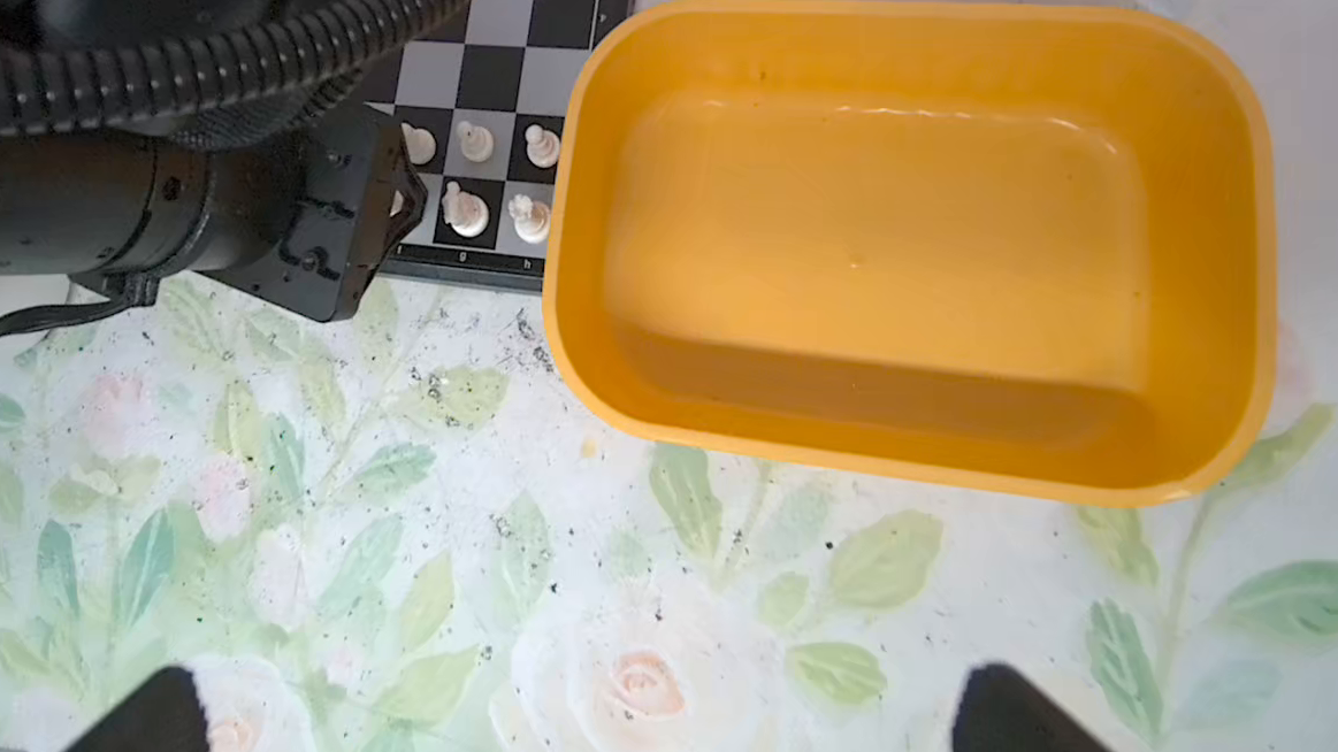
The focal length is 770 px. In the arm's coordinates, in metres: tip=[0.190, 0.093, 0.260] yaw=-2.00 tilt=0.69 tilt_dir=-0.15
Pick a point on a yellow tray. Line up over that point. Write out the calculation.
Yellow tray: pixel (912, 248)
Where the gripper would land: (699, 501)
Offset right in the image ≈ 0.095 m
Offset up in the image ≈ 0.102 m
Image right, in the arm's axes = (cos(yaw), sin(yaw)) = (cos(-2.00), sin(-2.00)) = (-0.416, -0.909)
Image up, in the arm's axes = (-sin(yaw), cos(yaw)) = (0.909, -0.416)
Move = offset right × image right + offset up × image up = 0.095 × (-0.416, -0.909) + 0.102 × (0.909, -0.416) = (0.053, -0.129) m
Target = tip + move = (0.190, 0.093) + (0.053, -0.129) = (0.243, -0.036) m
Distance to move = √(0.053² + (-0.129)²) = 0.139 m
Already lined up (within 0.02 m)? 0.139 ≥ 0.02, so no
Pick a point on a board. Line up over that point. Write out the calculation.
Board: pixel (490, 71)
Where the gripper would land: (699, 501)
Offset right in the image ≈ -0.095 m
Offset up in the image ≈ 0.190 m
Image right, in the arm's axes = (cos(yaw), sin(yaw)) = (cos(-2.00), sin(-2.00)) = (-0.416, -0.909)
Image up, in the arm's axes = (-sin(yaw), cos(yaw)) = (0.909, -0.416)
Move = offset right × image right + offset up × image up = -0.095 × (-0.416, -0.909) + 0.190 × (0.909, -0.416) = (0.212, 0.007) m
Target = tip + move = (0.190, 0.093) + (0.212, 0.007) = (0.402, 0.100) m
Distance to move = √(0.212² + 0.007²) = 0.212 m
Already lined up (within 0.02 m)? 0.212 ≥ 0.02, so no
